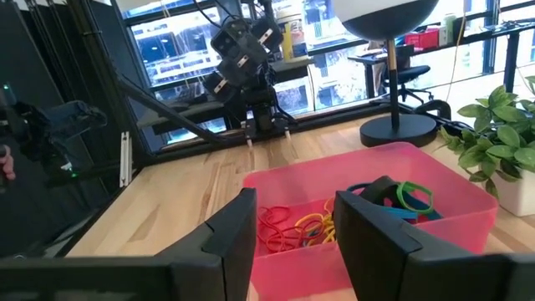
how far should the hand go to the side and up or down to be in front of the pink bin seen at (303,272)
Answer in a sentence.
Answer: The in-plane displacement between the gripper axis and the pink bin seen at (303,272) amounts to 2.0 cm to the right and 14.4 cm down.
what sideways move puts the gripper in line with the green potted plant seen at (495,147)? Answer in a sentence.
Answer: The lateral move that lines the hand up with the green potted plant seen at (495,147) is 22.0 cm to the right.
Is the gripper going to be short of the green potted plant seen at (495,147) even after moving 30 cm in the direction it points?
Answer: Nope
